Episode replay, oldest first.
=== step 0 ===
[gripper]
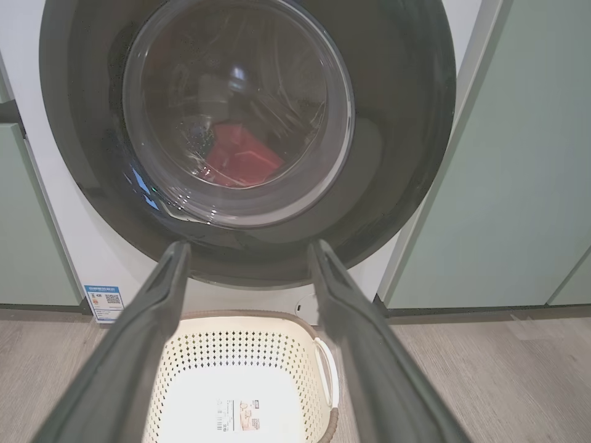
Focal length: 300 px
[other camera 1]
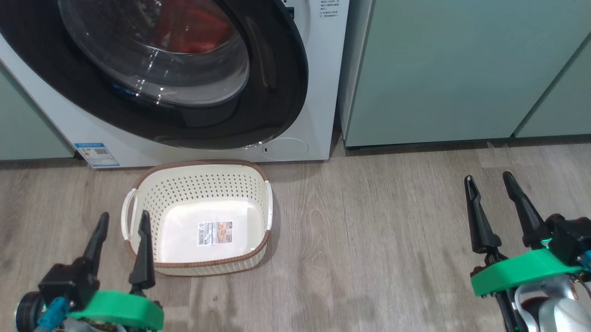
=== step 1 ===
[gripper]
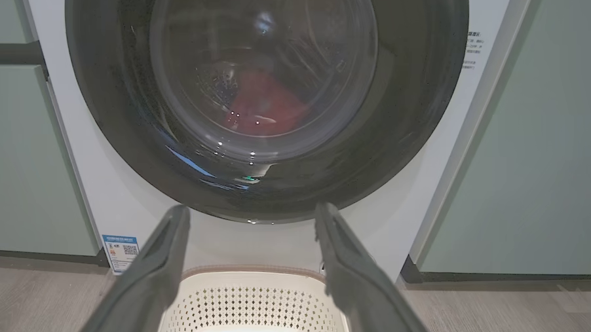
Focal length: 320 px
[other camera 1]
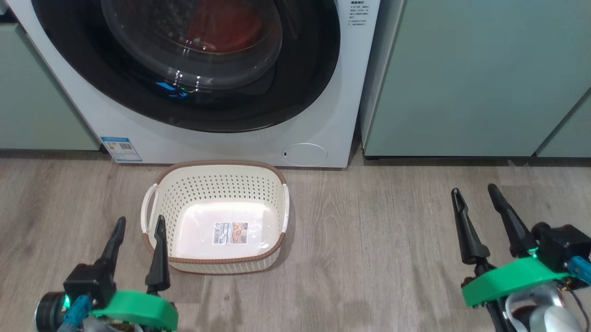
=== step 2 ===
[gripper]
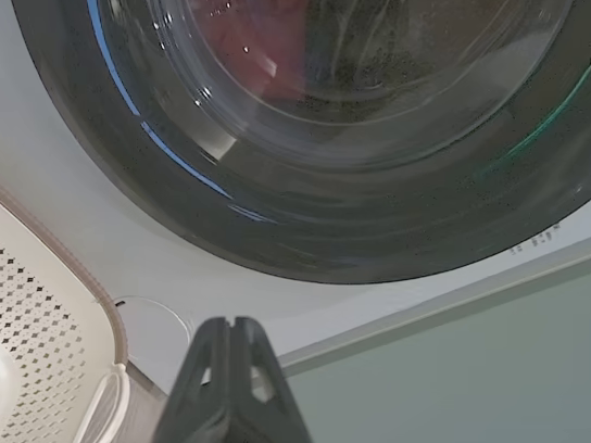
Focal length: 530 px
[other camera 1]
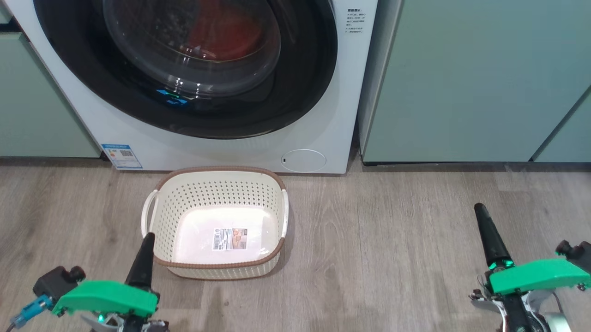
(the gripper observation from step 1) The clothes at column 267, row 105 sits 19.2 inches from the camera.
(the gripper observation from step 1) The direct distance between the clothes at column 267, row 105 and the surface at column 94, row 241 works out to 17.8 inches.
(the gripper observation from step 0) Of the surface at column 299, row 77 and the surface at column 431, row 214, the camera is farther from the surface at column 431, row 214.
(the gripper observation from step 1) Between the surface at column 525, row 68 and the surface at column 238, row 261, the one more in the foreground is the surface at column 525, row 68.
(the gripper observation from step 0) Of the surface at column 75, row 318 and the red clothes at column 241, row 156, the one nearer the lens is the red clothes at column 241, row 156.
